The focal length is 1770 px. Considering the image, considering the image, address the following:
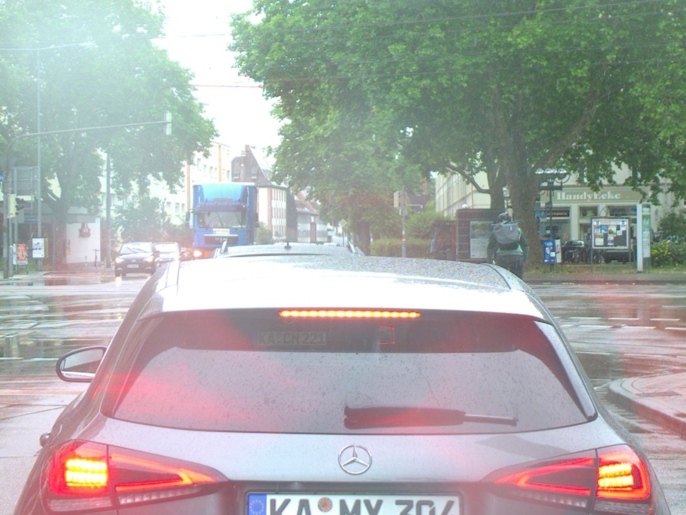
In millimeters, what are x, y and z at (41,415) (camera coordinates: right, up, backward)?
(-738, -383, -4311)

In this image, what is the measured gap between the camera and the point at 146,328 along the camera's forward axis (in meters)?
4.28

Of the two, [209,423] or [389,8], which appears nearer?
[209,423]

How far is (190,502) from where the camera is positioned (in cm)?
422

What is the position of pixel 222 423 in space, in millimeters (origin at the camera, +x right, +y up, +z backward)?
(-287, -391, -4212)

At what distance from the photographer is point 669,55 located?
200 feet

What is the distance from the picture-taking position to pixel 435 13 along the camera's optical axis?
62.6 metres

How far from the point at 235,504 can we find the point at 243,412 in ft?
0.72

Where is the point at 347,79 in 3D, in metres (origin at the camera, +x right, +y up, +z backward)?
(0.19, 7.20, -72.52)

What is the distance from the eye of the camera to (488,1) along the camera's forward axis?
6154 cm

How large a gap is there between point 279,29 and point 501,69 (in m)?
9.11

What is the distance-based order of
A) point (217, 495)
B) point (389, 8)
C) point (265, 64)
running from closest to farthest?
point (217, 495)
point (389, 8)
point (265, 64)

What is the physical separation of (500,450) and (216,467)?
0.67 metres

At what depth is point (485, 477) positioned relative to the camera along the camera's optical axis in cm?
415

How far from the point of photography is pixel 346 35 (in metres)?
63.5

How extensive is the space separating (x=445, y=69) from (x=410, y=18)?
8395 millimetres

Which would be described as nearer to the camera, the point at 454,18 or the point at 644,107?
the point at 454,18

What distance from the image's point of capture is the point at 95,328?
4340mm

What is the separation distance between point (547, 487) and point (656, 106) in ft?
229

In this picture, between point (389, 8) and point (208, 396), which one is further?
point (389, 8)

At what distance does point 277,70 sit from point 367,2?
165 inches

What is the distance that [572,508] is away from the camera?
165 inches

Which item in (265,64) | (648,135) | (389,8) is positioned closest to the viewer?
(389,8)
